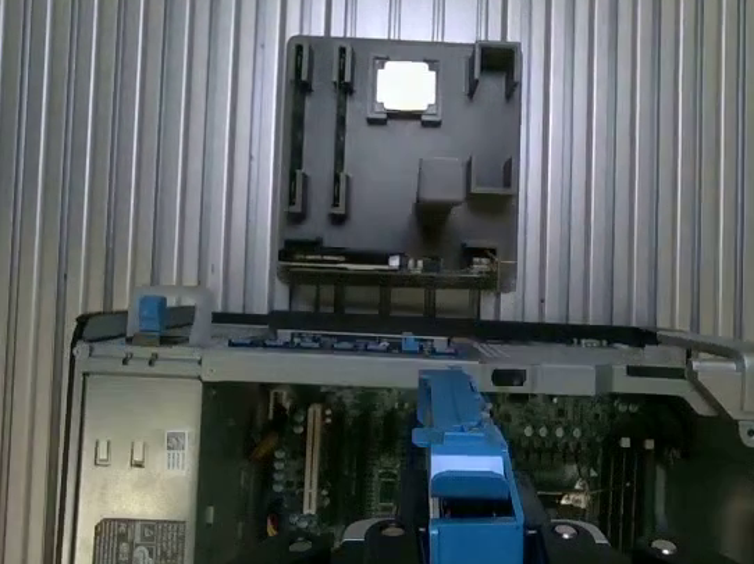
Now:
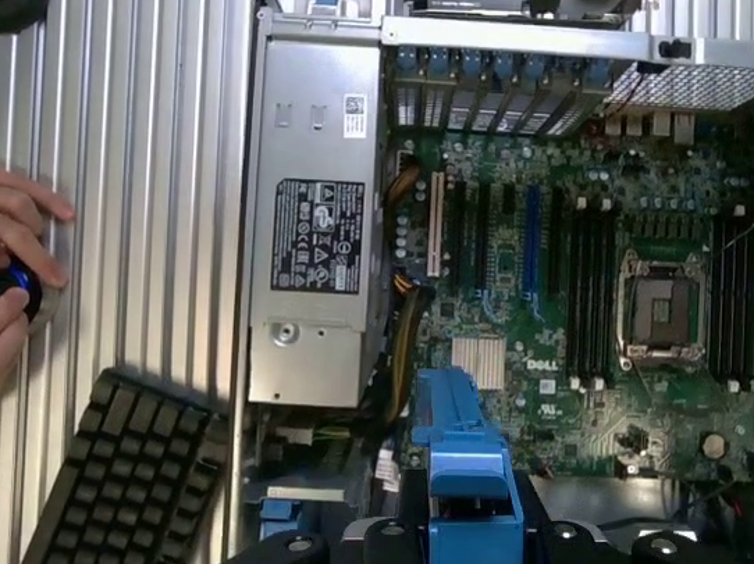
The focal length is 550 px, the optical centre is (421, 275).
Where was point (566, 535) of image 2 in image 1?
on the gripper
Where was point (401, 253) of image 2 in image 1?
[278, 487]
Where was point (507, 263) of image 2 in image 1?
[388, 492]
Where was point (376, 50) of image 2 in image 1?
[197, 384]
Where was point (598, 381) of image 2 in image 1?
out of view
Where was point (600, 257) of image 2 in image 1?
hidden
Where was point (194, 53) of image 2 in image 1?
[74, 271]
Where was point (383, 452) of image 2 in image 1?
out of view
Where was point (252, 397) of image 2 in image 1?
out of view
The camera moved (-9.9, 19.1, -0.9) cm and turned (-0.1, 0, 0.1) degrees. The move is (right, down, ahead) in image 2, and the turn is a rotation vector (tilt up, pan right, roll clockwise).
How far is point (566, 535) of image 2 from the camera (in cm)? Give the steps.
Match in image 1: it moves with the camera, so can't triangulate
Depth by eye ≈ 9.7 cm
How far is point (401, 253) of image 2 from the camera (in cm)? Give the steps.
Match in image 1: (278, 487)
Lens distortion: small
Without the rotation = (278, 487) rotated by (0.1, 0, -0.1) degrees = (278, 486)
Shift in y = 486 − 253 = 233 px
Pixels from centre = 486 − 275 = 211 px
Depth = (focal length × move down − pixels from centre × move ahead) ÷ shift = (550 × 19.1 − 211 × (-0.9)) ÷ 233 = (10505 − (-189.9)) ÷ 233 = 10694.9 ÷ 233 = 45.9 cm
